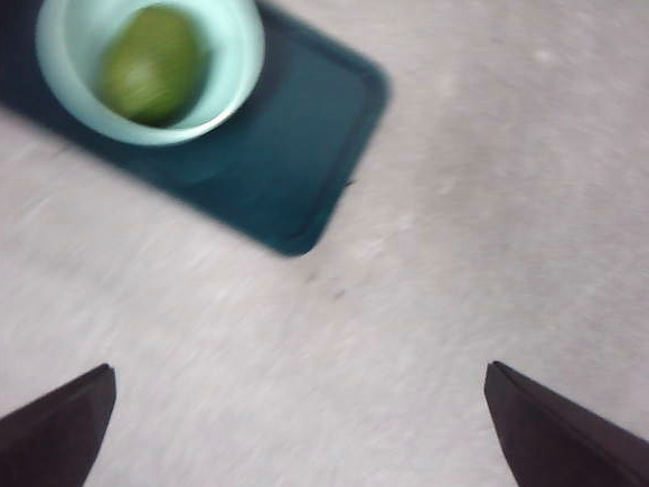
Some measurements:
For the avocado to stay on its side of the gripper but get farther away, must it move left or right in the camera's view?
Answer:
Left.
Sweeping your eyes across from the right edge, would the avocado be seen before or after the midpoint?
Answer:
After.
